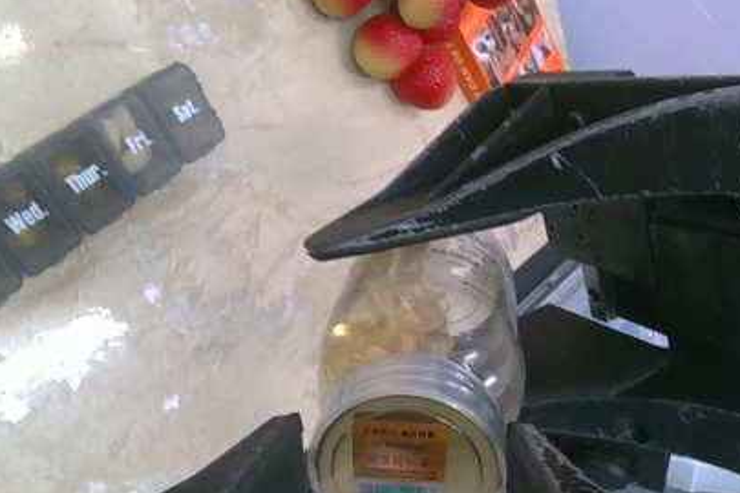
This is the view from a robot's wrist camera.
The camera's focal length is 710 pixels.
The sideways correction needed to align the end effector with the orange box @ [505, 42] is 6 centimetres to the right.
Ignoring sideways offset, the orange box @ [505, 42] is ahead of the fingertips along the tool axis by 40 centimetres.
